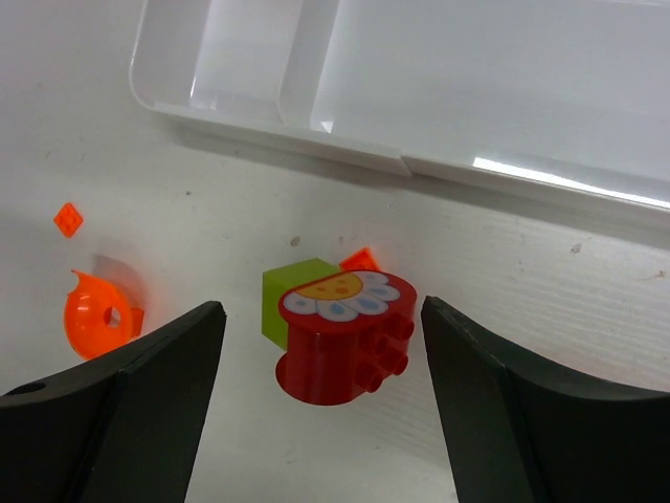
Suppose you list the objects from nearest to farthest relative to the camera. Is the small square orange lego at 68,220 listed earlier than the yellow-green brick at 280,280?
no
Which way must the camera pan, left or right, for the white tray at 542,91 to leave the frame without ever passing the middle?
left
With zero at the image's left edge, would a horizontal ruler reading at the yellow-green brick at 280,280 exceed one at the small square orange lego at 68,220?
yes
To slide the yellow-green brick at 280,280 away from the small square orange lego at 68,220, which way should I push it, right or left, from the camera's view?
right
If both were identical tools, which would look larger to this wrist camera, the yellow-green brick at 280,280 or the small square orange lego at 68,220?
the yellow-green brick
